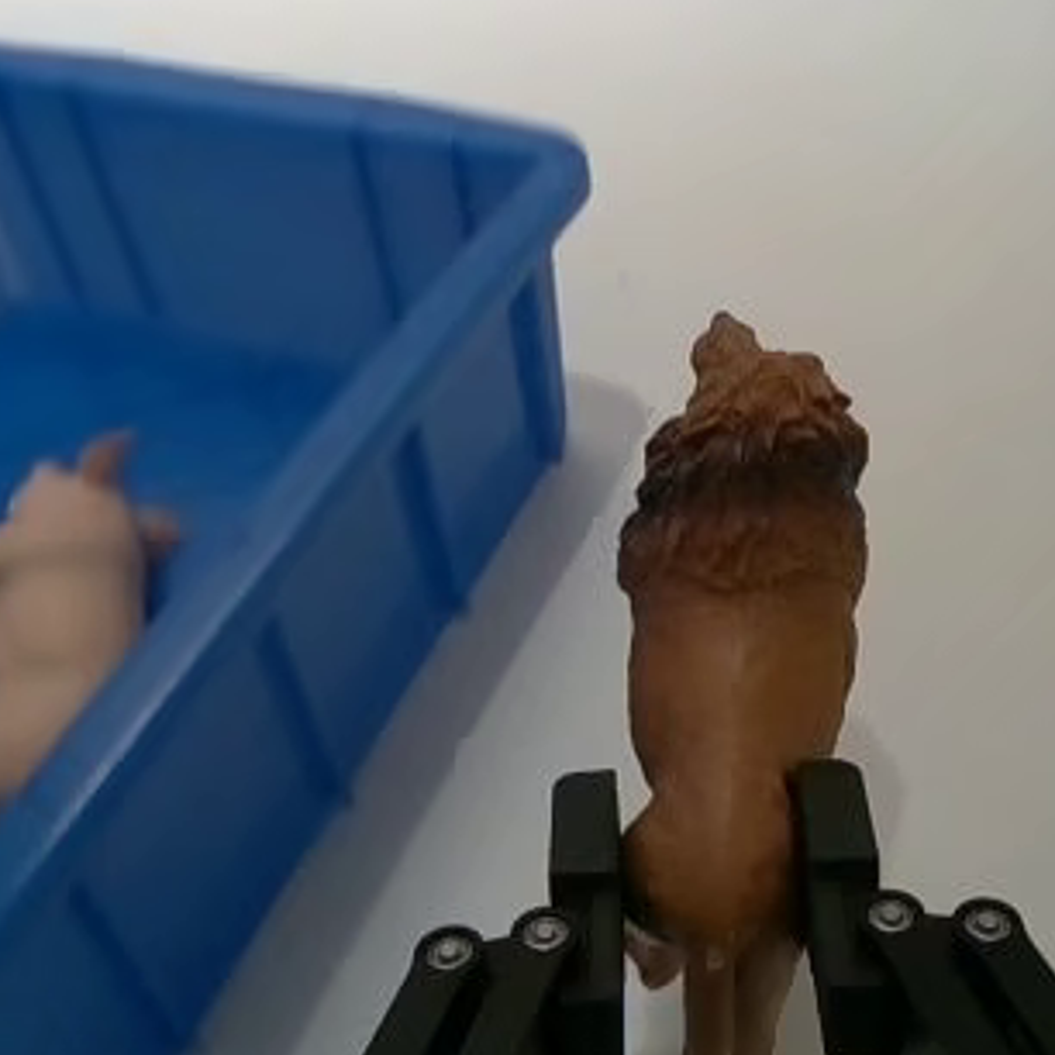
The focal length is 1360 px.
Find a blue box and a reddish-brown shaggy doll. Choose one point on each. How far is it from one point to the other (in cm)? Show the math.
Blue box: pixel (263, 129), depth: about 29.4 cm
Reddish-brown shaggy doll: pixel (739, 539), depth: about 17.0 cm
Gap across the image: about 12.7 cm
Depth gap = 29.4 - 17.0 = 12.4 cm
Total distance = sqrt(gap across the image^2 + depth gap^2) = sqrt(12.7^2 + 12.4^2) = 17.7 cm
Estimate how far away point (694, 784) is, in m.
0.16
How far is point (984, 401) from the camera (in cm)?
32.1
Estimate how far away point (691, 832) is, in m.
0.16
